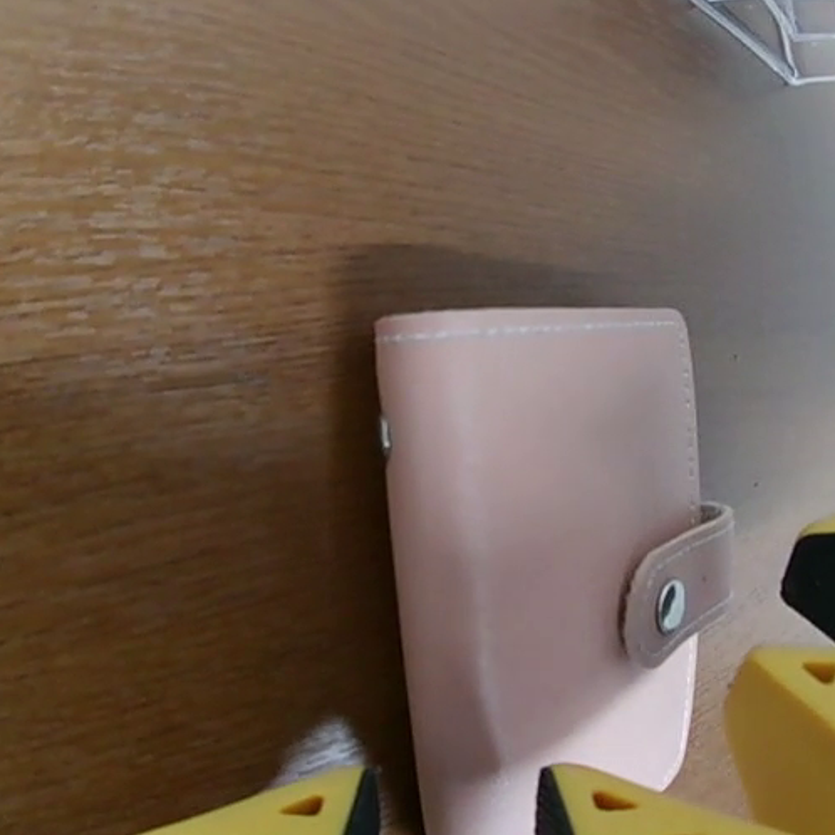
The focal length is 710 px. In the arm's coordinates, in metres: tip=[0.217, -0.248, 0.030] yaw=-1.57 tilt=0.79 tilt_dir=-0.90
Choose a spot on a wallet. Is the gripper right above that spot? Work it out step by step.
Wallet: pixel (562, 552)
Spot straight below the gripper: (441, 754)
Error right in the picture ≈ 0.020 m
Error up in the picture ≈ 0.030 m
Picture right, in the arm's axes = (cos(yaw), sin(yaw)) = (cos(-1.57), sin(-1.57)) = (0.001, -1.000)
Picture up, in the arm's axes = (-sin(yaw), cos(yaw)) = (1.000, 0.001)
Move = error right · picture right + error up · picture up = 0.020 · (0.001, -1.000) + 0.030 · (1.000, 0.001) = (0.030, -0.020) m
New position = tip + move = (0.217, -0.248) + (0.030, -0.020) = (0.247, -0.268) m
Distance to move = √(0.030² + (-0.020)²) = 0.036 m
Lined up (within 0.02 m)? 0.036 ≥ 0.02, so no
